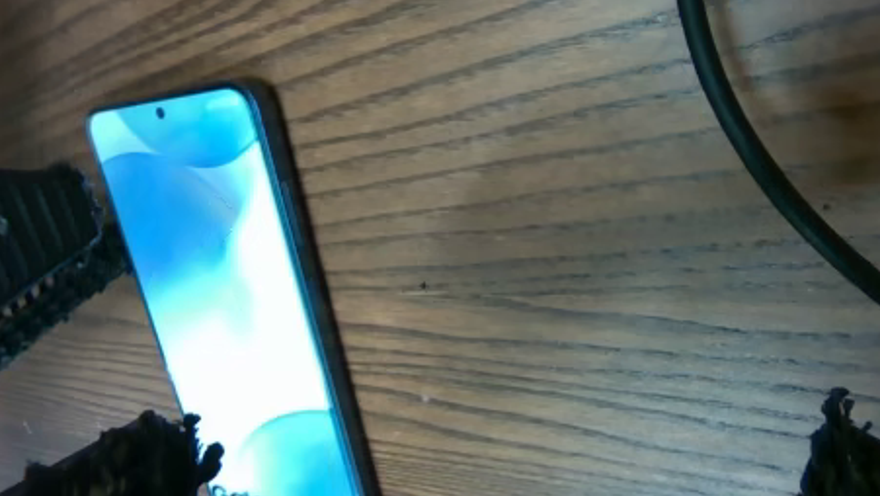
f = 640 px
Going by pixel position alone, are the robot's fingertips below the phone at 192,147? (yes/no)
Yes.
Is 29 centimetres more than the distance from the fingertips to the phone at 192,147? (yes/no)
Yes.
